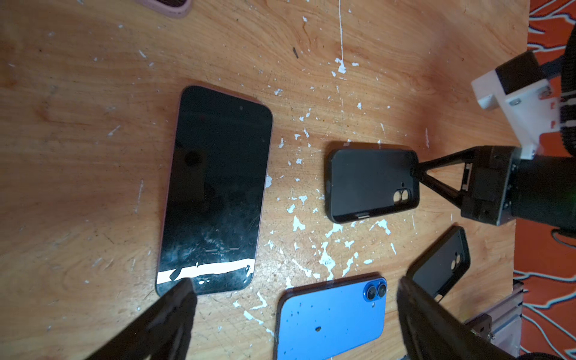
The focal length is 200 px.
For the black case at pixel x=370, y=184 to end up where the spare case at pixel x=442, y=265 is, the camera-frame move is 14.4 centimeters right, 12.3 centimeters down and 7.9 centimeters forward.
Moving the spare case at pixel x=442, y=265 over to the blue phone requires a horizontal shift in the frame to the left.
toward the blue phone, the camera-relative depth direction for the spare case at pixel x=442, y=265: closer
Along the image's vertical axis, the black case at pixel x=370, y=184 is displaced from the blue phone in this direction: up.
